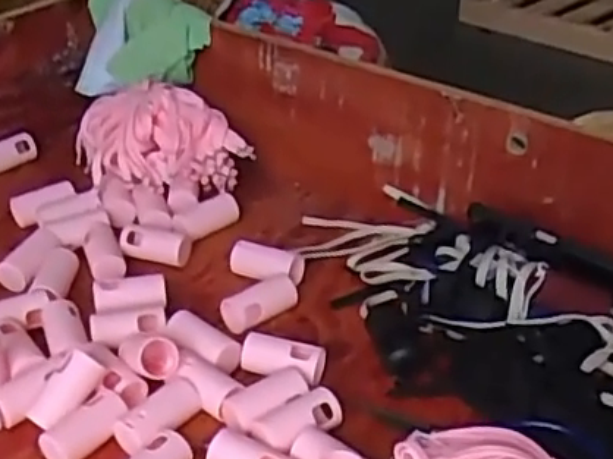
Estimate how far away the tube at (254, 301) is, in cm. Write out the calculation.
Opposite edges: (222, 320), (296, 284)
True size ≈ 7.0 cm
Apparent size = √((296 − 222)² + (320 − 284)²) = 82 px
Focal length ≈ 840 px
Distance from the camera = focal length × true size ÷ apparent size = 840 × 7.0 ÷ 82 = 71.7 cm
